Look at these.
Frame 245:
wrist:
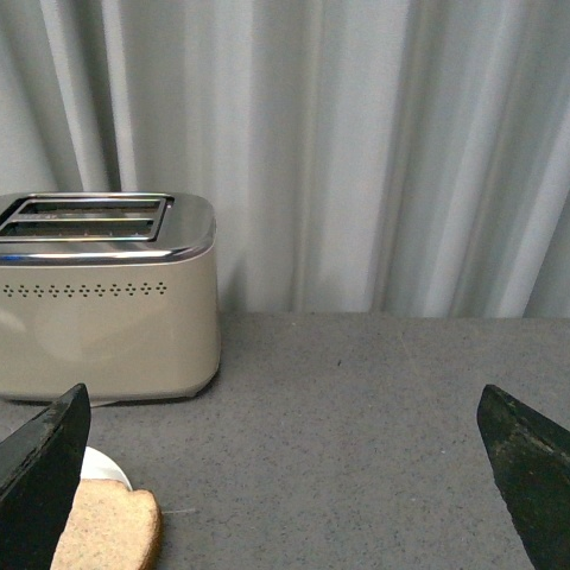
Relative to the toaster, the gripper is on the right.
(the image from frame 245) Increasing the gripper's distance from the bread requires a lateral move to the right.
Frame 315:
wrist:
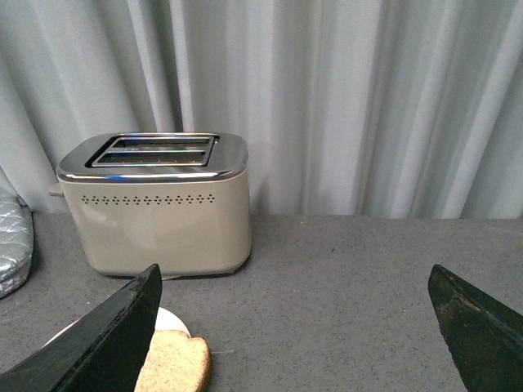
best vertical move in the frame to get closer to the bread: down
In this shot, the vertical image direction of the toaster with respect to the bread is up.
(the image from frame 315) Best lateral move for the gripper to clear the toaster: right.
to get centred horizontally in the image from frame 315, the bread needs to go right.
